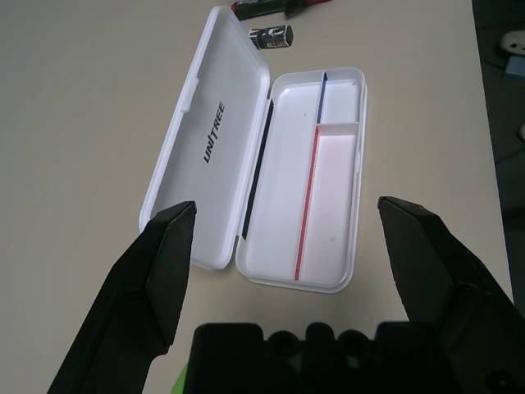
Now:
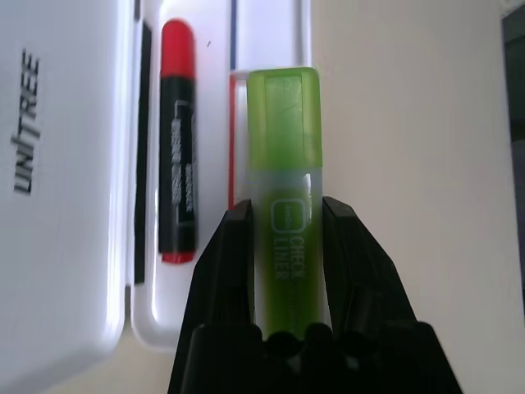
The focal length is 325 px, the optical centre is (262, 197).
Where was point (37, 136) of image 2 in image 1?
[216, 138]
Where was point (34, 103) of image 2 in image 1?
[218, 124]
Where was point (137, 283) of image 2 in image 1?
[243, 236]
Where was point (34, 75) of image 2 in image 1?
[221, 112]
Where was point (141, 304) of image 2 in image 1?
[242, 251]
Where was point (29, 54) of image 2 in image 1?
[222, 103]
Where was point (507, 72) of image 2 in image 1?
[489, 129]
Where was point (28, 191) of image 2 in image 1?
[207, 161]
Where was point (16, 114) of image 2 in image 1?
[212, 126]
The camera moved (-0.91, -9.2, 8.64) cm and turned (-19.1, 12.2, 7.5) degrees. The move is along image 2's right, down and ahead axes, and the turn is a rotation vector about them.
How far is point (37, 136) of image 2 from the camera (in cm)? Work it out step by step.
Same point in image 1: (216, 138)
Lens distortion: small
With the camera's turn undone = (216, 138) rotated by (19.1, -12.2, -7.5) degrees = (113, 19)
Parallax in y = 19 - 136 = -117 px
Pixels from centre = 19 - 197 = -178 px
Depth = (focal length * move down - pixels from centre * move ahead) / parallax = (325 * (-9.2) - (-178) * 8.64) / (-117) = (-2990 - (-1537.92)) / (-117) = -1452.08 / (-117) = 12.4 cm
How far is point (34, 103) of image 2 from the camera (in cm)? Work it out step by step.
Same point in image 1: (218, 124)
Lens distortion: small
With the camera's turn undone = (218, 124) rotated by (19.1, -12.2, -7.5) degrees = (112, 0)
Parallax in y = 0 - 103 = -103 px
Pixels from centre = 0 - 197 = -197 px
Depth = (focal length * move down - pixels from centre * move ahead) / parallax = (325 * (-9.2) - (-197) * 8.64) / (-103) = (-2990 - (-1702.08)) / (-103) = -1287.92 / (-103) = 12.5 cm
